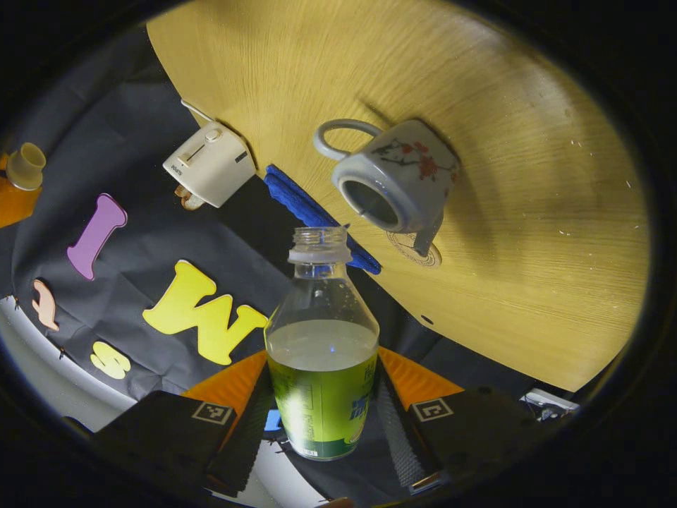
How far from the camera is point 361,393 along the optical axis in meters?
0.10

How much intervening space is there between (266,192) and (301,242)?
52.9 centimetres

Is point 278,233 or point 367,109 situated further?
point 278,233

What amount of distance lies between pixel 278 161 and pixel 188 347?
68.1cm

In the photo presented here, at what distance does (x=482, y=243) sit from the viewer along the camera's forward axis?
6.46 inches

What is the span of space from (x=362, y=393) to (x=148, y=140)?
32.34 inches

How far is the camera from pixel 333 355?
3.53 inches

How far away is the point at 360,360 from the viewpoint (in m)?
0.09

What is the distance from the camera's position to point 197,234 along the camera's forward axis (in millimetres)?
509

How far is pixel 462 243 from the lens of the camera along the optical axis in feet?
0.62

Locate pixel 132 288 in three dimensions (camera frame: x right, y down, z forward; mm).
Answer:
(-617, 114, 459)

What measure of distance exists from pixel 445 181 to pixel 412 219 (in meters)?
0.03

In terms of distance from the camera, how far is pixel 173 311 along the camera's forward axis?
20.33 inches

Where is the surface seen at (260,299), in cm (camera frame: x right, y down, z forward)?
(-21.9, 14.6, 59.7)

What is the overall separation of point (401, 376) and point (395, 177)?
0.11m

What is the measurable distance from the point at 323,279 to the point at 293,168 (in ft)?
0.97

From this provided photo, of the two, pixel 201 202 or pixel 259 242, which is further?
pixel 259 242

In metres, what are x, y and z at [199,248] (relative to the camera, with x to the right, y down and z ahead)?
(-0.366, -0.020, 0.517)

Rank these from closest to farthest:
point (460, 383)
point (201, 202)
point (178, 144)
point (201, 202)
point (178, 144)
point (460, 383)

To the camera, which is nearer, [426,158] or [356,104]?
[426,158]

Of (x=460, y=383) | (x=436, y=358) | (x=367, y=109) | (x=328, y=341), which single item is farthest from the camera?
(x=436, y=358)

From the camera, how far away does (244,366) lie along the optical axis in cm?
10.3

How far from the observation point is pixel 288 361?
0.296 ft
